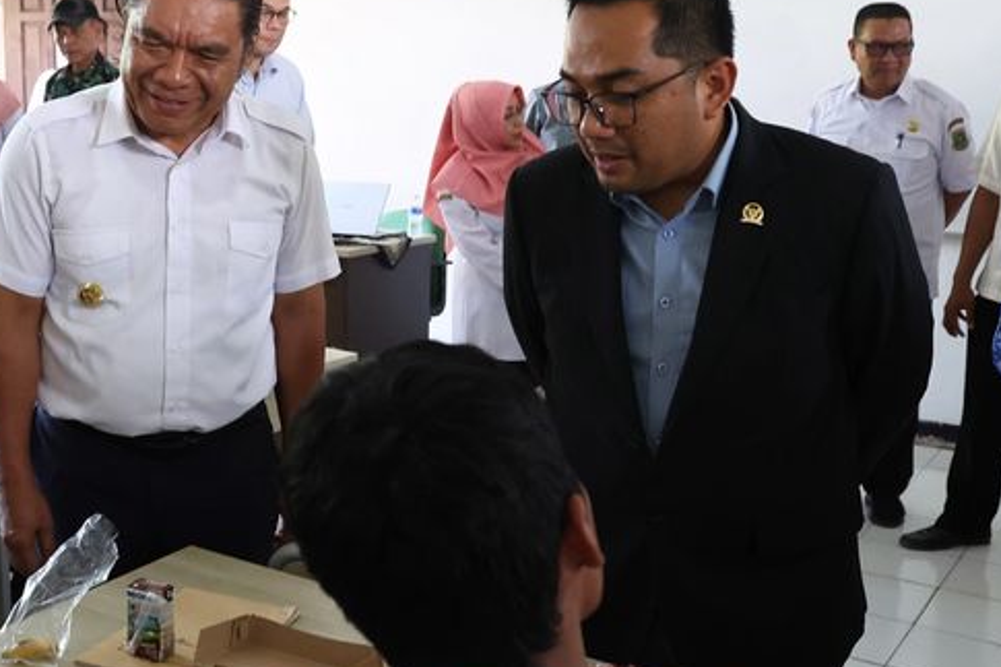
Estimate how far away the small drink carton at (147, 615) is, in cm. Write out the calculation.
Opposite edges: (149, 579), (149, 662)
Actual size ≈ 10.7 cm
Size in the image = 662 - 579 = 83 px
Focal length ≈ 1310 px
Distance from the camera = focal length · actual size / size in the image = 1310 · 10.7 / 83 = 168.9 cm
